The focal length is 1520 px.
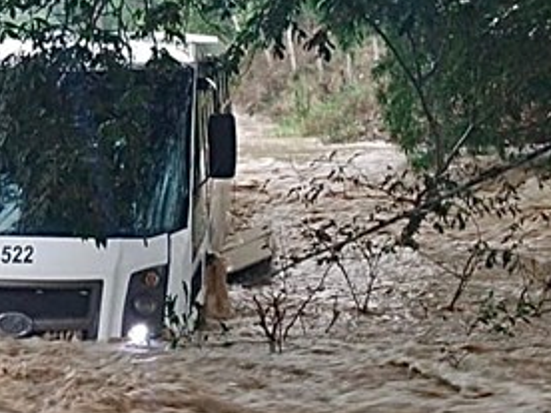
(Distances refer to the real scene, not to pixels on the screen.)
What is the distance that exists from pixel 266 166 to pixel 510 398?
9257mm

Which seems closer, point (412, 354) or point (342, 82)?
point (412, 354)

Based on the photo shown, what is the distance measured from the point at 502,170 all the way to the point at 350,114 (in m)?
12.8

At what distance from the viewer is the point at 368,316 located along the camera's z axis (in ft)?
28.3

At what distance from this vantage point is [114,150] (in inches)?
255

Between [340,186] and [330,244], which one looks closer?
[330,244]

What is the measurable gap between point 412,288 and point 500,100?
54.1 inches

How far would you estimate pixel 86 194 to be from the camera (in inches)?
256

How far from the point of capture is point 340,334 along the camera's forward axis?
8139mm

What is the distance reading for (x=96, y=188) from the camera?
21.5 ft

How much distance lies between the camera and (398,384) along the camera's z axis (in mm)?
6754

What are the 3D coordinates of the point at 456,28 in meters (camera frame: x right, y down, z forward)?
(1.03, -1.01, 8.73)

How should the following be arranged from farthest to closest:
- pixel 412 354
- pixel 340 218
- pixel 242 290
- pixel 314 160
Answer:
pixel 314 160, pixel 340 218, pixel 242 290, pixel 412 354

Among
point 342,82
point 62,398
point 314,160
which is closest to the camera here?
point 62,398

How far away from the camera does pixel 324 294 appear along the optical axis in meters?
9.23

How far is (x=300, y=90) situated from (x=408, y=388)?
45.2 ft

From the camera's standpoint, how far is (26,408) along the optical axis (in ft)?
19.9

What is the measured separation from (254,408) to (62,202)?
1209mm

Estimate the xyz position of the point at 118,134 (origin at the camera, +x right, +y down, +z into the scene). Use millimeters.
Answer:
(-656, -301, 6338)

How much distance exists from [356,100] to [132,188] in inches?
508

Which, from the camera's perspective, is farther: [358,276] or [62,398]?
[358,276]

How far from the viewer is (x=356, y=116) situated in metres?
19.2

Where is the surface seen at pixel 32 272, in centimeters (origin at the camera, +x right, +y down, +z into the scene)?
(-113, 31, 702)
